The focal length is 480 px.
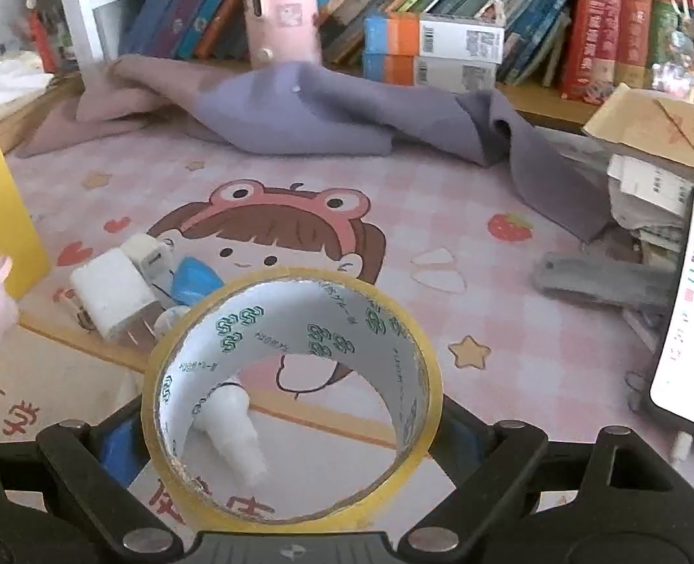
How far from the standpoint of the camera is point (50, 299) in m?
0.324

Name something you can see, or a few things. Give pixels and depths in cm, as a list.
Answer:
- yellow tape roll (292, 306): 14.3 cm

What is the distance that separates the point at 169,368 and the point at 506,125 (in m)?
0.401

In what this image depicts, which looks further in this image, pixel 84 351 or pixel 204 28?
pixel 204 28

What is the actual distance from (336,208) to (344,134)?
0.096 meters

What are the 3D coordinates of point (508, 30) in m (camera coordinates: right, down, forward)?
(0.190, -0.281, 0.475)

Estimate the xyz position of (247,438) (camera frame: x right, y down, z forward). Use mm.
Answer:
(-48, 77, 226)

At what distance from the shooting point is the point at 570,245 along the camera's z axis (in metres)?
0.362

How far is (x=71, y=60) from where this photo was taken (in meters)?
0.655

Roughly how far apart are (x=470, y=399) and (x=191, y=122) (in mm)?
425

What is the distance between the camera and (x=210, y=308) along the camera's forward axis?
0.128 metres

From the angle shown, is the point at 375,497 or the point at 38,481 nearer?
the point at 38,481

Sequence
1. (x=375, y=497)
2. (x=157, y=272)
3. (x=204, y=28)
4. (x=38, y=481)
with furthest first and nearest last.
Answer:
(x=204, y=28) → (x=157, y=272) → (x=375, y=497) → (x=38, y=481)

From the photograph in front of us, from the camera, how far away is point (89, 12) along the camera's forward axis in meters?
0.530

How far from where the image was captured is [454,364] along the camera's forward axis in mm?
281

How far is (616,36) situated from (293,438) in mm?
550

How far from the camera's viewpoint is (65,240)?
0.380m

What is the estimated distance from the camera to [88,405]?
25.6 centimetres
